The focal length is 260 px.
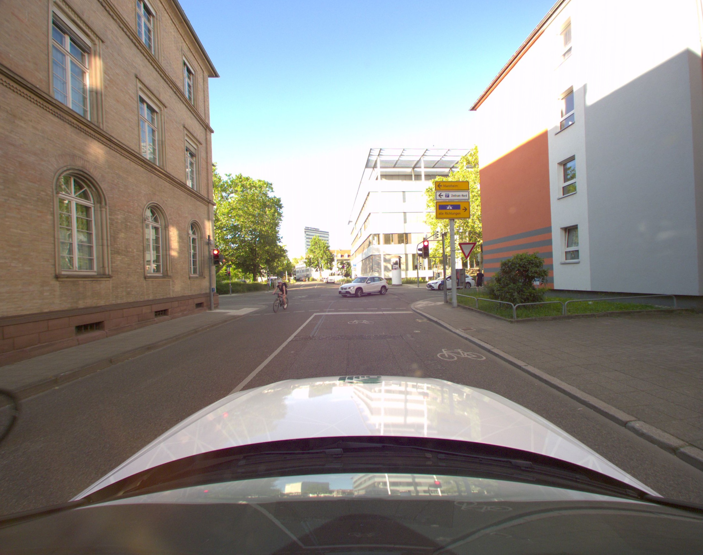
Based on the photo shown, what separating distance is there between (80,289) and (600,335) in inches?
496

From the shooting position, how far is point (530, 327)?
6.78 m

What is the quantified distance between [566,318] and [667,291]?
341 cm

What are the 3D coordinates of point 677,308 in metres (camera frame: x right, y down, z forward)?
(9.12, 0.91, 7.46)

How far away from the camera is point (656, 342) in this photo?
16.0 ft

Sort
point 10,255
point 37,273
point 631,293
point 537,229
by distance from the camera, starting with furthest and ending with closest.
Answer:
point 537,229 > point 631,293 > point 37,273 > point 10,255

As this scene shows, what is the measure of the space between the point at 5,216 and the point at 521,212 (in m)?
17.9

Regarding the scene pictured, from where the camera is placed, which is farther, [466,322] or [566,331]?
[466,322]

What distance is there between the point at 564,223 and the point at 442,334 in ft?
27.9

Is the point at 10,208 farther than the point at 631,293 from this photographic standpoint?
No

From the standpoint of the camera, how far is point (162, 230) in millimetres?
10726

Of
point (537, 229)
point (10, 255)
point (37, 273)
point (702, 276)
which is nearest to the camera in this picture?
point (10, 255)

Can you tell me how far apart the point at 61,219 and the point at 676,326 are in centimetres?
1469

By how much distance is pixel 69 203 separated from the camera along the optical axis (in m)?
7.24

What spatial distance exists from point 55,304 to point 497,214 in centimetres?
1858

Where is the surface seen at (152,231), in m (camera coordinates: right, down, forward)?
(-8.06, -1.76, 10.38)

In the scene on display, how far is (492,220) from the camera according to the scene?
16.0 m

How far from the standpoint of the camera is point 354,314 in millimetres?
10793

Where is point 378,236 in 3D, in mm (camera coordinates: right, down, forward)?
(4371, -7585, 51994)

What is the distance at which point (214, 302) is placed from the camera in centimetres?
1464

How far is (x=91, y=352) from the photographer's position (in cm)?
591

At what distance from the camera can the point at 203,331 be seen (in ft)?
29.4
